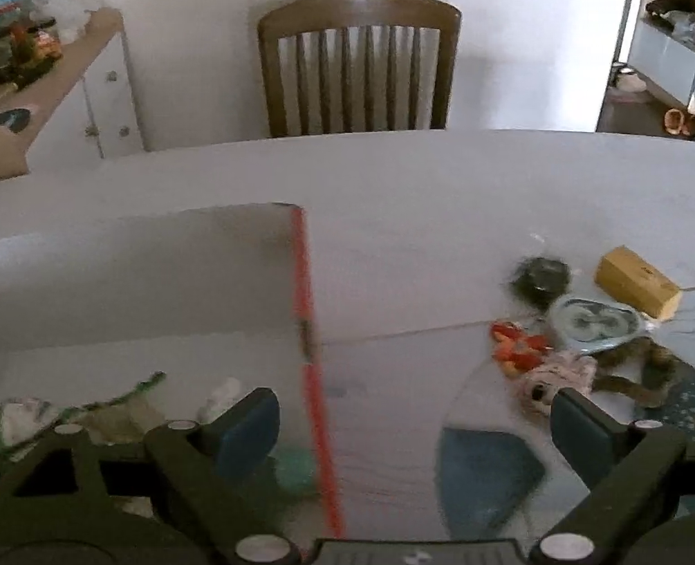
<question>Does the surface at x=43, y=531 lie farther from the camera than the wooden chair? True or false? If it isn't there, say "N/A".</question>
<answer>false</answer>
